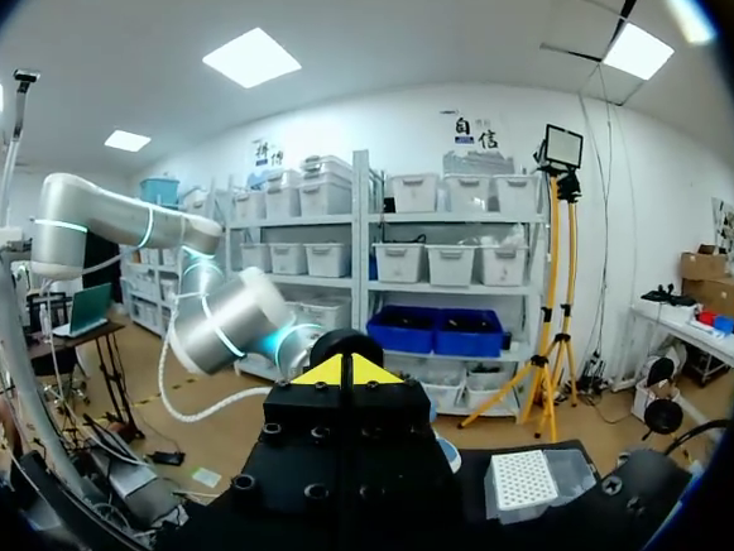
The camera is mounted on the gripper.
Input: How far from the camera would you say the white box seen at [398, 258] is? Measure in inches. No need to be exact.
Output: Depth: 60 inches.
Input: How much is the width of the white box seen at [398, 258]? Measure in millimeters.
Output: I'd put it at 254 millimeters.
